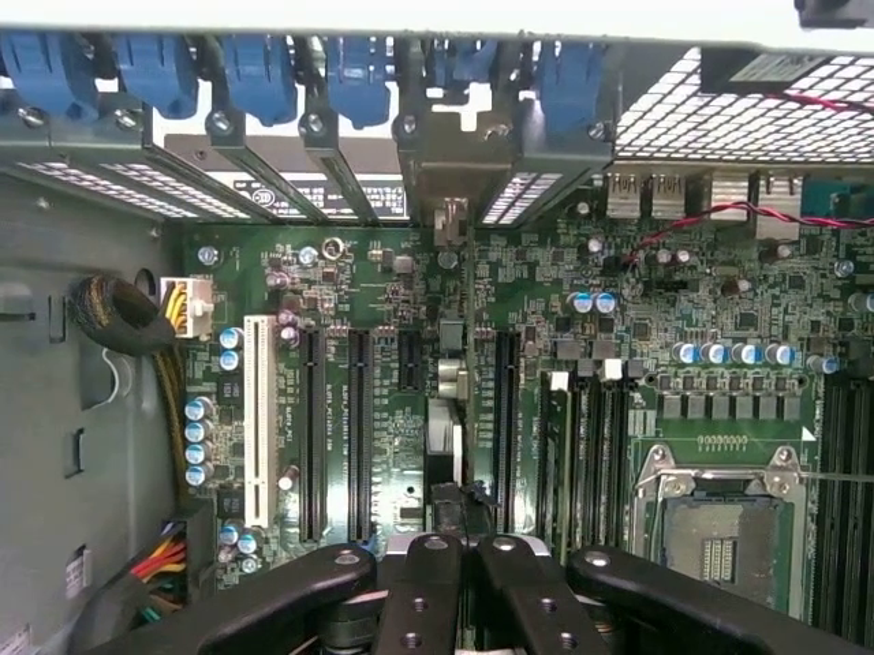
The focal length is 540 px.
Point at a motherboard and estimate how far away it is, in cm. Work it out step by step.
Pixel: (626, 381)
Opposite edges: (187, 375), (824, 409)
Apparent span = √((824 - 187)² + (409 - 375)²) = 638 px
Actual span ≈ 27.4 cm
Depth = focal length × actual span / apparent span = 540 × 27.4 / 638 = 23.2 cm
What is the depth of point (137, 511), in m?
0.203
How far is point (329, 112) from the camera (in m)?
0.114
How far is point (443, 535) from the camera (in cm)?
11.4
